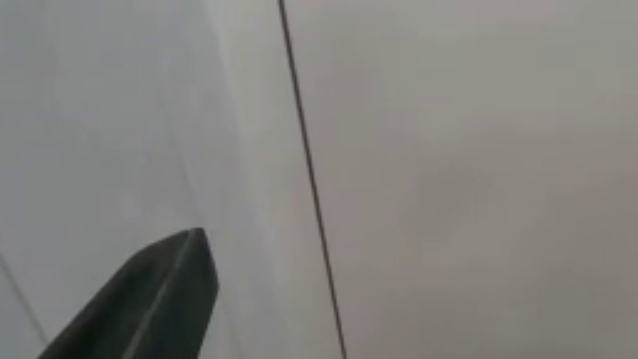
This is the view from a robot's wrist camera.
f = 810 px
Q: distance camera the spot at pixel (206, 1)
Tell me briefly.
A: It's about 40.3 centimetres away.
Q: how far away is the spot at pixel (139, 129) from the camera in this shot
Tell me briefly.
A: Roughly 31.6 centimetres from the viewpoint.
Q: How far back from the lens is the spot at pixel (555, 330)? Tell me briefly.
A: Maybe 49.3 centimetres.
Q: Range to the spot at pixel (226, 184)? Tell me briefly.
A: Close to 41.6 centimetres.
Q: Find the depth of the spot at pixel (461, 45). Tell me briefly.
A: Maybe 39.3 centimetres.
